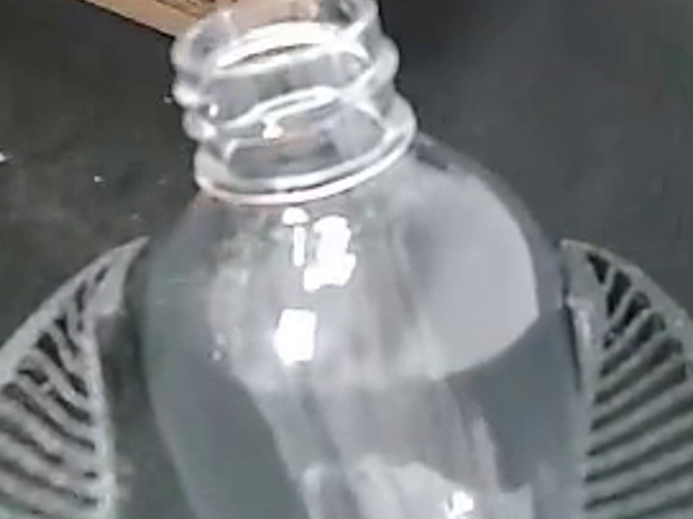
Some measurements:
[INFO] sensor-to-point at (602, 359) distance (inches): 4.5
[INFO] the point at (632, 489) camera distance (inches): 3.9
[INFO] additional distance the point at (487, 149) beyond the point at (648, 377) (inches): 5.6
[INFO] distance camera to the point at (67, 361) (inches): 4.5
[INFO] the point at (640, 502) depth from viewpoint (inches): 3.9
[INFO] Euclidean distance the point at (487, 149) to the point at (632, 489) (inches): 6.3
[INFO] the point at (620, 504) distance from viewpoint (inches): 3.9
